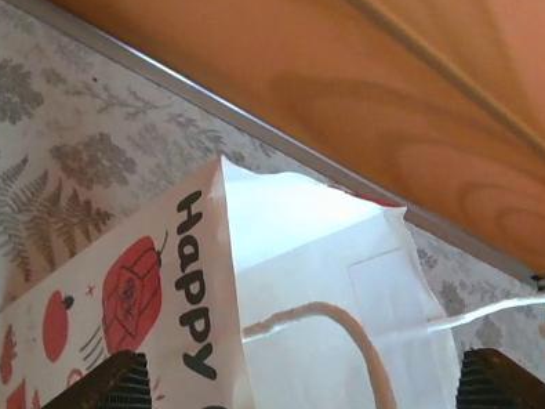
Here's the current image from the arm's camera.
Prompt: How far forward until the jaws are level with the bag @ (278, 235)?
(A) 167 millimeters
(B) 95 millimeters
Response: A

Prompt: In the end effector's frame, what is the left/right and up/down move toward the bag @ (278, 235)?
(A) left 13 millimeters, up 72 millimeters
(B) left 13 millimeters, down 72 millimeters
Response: B

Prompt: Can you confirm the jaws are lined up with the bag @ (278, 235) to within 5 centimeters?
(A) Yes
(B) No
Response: B

